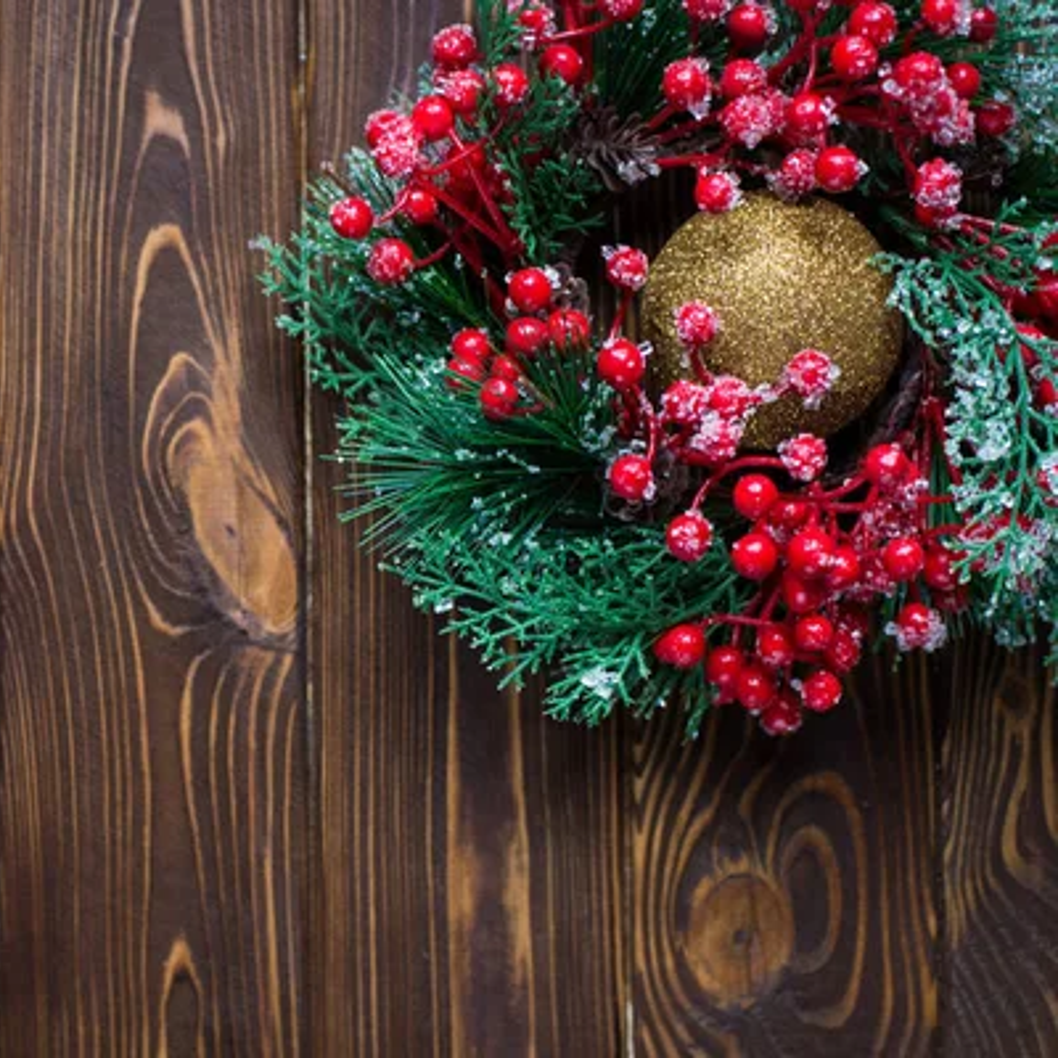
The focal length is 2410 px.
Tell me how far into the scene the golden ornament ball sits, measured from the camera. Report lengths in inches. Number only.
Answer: 28.7
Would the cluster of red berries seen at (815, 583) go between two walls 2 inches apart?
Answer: no
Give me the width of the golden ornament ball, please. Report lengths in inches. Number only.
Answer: 3.1
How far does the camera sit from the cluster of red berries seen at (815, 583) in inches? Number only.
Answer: 28.7
